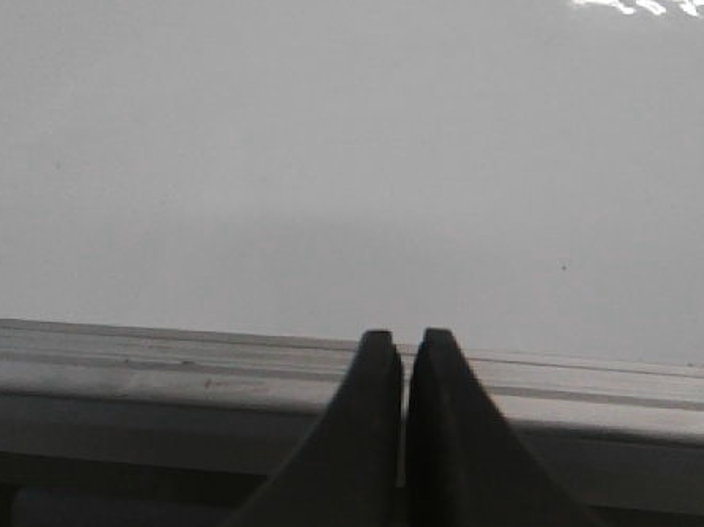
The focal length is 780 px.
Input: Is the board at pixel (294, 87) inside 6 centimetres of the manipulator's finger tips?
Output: no
